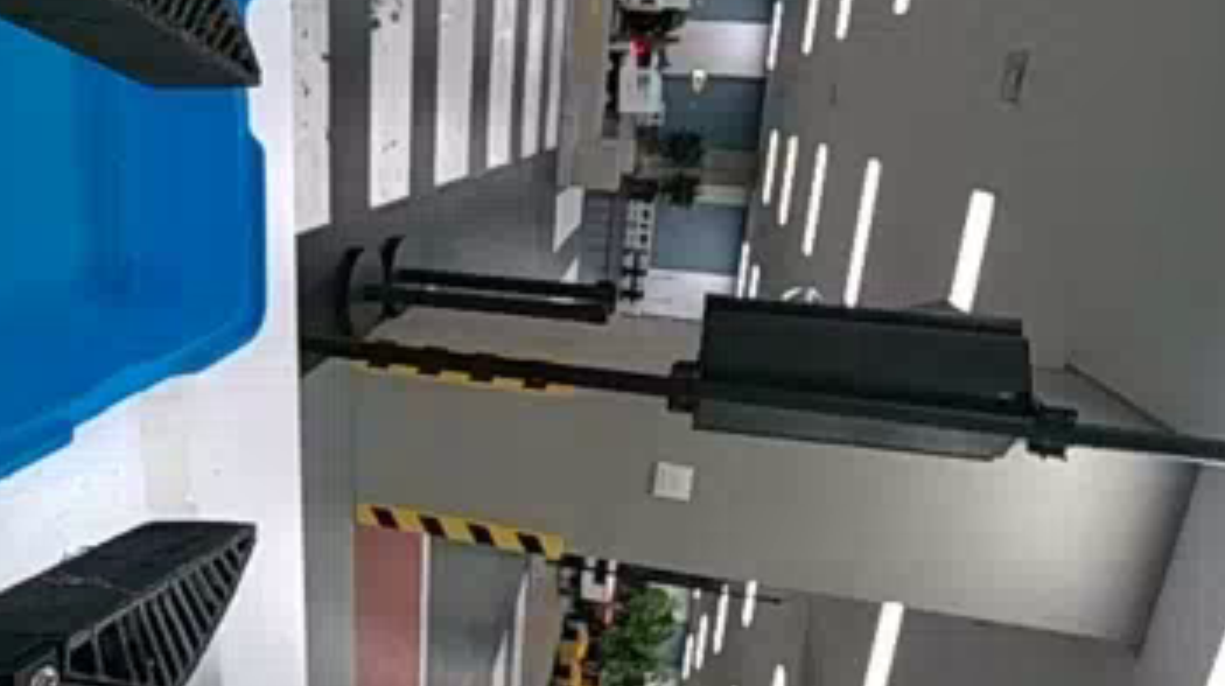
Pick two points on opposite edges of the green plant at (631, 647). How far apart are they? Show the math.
Actual span ≈ 75.3 cm
Edges: (604, 642), (659, 652)
Span in pixels = √((659 - 604)² + (652 - 642)²) = 56 px
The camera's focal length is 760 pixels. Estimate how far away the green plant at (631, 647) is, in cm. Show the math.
Depth = focal length × actual span / span in pixels = 760 × 75.3 / 56 = 1021.9 cm
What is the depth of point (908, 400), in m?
1.65
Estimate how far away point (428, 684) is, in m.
4.12
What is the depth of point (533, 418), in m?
2.64
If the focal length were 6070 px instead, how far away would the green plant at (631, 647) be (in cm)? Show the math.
Depth = focal length × actual span / span in pixels = 6070 × 75.3 / 56 = 8162.0 cm
